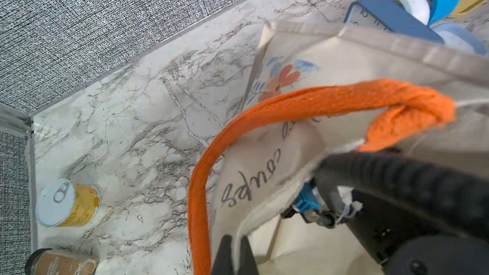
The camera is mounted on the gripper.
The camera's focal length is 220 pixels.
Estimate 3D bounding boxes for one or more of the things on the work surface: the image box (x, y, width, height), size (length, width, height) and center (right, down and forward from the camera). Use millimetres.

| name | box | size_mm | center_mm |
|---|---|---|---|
| yellow tin can | [36, 179, 65, 48] | [78, 68, 61] | [-313, 111, 390] |

